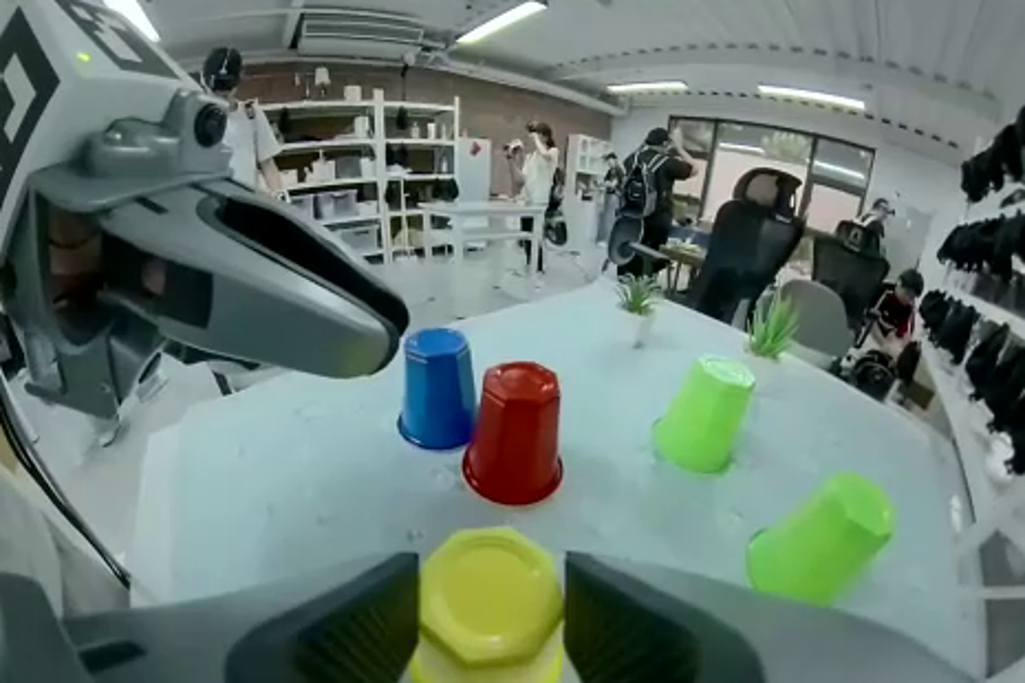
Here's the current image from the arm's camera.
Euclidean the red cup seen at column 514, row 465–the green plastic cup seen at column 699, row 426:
14.7 cm
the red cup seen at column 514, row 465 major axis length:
9.2 cm
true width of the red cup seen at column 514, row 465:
5.0 cm
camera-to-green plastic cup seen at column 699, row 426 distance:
22.6 cm
